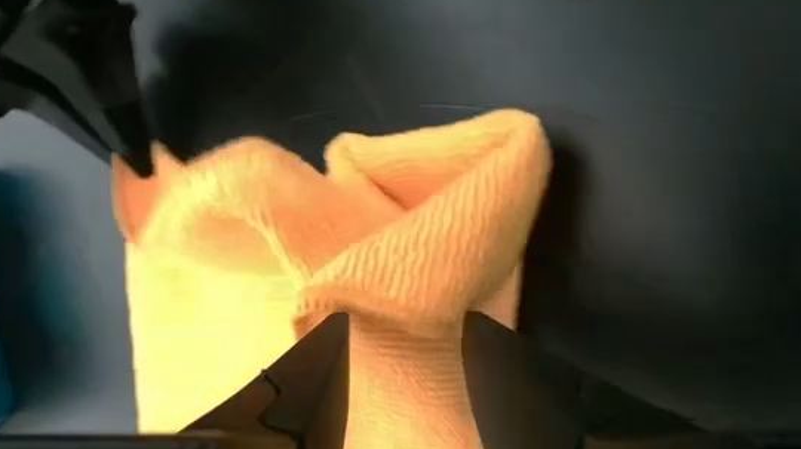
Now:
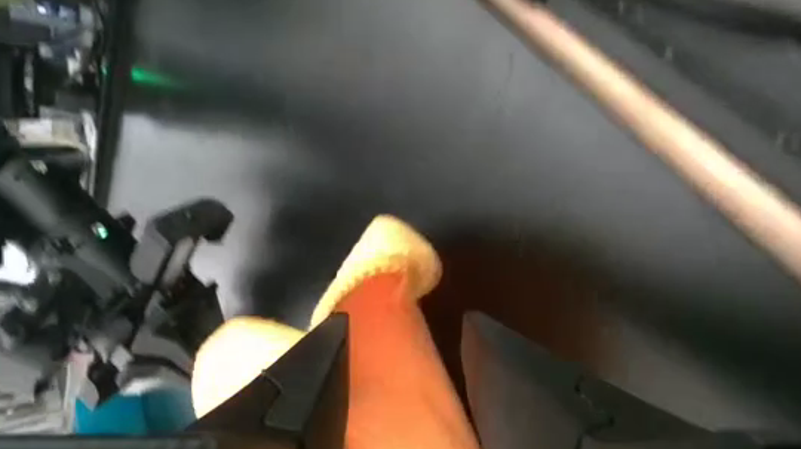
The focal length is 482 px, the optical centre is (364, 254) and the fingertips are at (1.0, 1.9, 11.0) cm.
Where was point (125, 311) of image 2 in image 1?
out of view
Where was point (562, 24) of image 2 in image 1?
out of view
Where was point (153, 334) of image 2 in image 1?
[39, 34]
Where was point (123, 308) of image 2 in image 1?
out of view
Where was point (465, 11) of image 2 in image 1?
out of view
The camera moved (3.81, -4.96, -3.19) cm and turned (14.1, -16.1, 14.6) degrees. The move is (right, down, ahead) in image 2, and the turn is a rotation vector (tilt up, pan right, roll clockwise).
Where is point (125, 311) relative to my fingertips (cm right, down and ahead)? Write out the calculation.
Same point in image 1: out of view, so can't triangulate
Depth: about 27.7 cm
Right of the camera: about -13.9 cm
Down from the camera: about 3.3 cm
Offset = (right, down, depth) - fingertips = (-13.9, 3.3, 27.7) - (1.0, 1.9, 11.0) = (-14.9, 1.4, 16.7) cm
If I closed now, would that point be between the fingertips? no
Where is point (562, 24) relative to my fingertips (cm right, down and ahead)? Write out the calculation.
Same point in image 1: out of view, so can't triangulate
Depth: about 11.8 cm
Right of the camera = (x - centre x) * depth / focal length = (562 - 364) * 11.8 / 482 = 4.8 cm
Down from the camera = (y - centre y) * depth / focal length = (24 - 254) * 11.8 / 482 = -5.6 cm
Offset = (right, down, depth) - fingertips = (4.8, -5.6, 11.8) - (1.0, 1.9, 11.0) = (3.8, -7.5, 0.8) cm
If I closed now, would that point be between the fingertips? no
